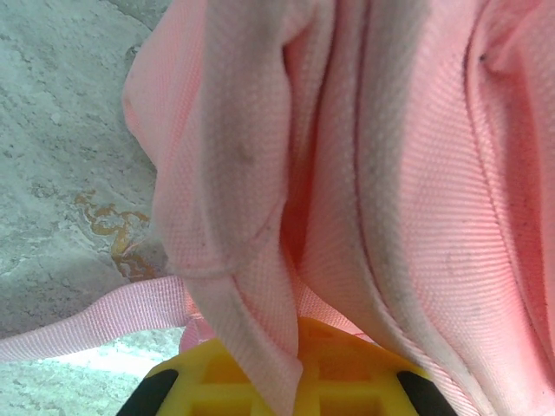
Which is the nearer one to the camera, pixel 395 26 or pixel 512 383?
pixel 395 26

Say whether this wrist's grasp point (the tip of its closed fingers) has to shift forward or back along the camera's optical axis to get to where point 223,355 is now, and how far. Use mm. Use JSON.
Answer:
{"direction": "back", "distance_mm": 23}

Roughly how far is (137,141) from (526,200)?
0.125 metres

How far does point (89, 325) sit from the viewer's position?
0.402ft

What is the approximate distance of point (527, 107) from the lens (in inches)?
2.40

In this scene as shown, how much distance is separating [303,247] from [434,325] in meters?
0.029

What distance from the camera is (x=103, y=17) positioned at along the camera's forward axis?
0.122 m

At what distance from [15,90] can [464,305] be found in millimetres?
146

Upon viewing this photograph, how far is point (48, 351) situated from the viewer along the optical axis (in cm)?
12.1

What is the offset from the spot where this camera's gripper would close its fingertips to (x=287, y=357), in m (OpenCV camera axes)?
(0.000, -0.009, -0.034)

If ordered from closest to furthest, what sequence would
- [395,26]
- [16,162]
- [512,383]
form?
[395,26]
[512,383]
[16,162]

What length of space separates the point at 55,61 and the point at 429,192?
0.130 m

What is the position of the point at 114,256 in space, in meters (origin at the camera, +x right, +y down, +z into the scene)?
(-0.066, 0.019, 0.135)

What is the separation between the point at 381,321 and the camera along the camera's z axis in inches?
2.45

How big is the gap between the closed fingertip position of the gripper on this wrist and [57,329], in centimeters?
8.4

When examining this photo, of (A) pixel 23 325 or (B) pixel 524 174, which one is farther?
(A) pixel 23 325

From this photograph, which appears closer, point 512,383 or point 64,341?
point 512,383

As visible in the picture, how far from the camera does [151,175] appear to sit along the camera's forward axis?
137 mm

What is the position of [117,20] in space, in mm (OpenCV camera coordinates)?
(-61, -70, 124)

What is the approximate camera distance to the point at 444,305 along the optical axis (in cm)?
6.3

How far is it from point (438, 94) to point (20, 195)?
134 millimetres

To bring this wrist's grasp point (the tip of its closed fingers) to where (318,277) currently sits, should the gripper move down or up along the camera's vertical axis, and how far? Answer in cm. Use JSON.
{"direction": "up", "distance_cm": 2.1}

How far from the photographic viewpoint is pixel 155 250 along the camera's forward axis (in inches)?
5.59

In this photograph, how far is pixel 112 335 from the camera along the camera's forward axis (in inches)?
5.06

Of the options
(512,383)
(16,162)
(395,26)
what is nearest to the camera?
(395,26)

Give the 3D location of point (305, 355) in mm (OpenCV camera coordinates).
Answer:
(5, 30, 69)

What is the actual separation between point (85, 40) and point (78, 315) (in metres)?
0.099
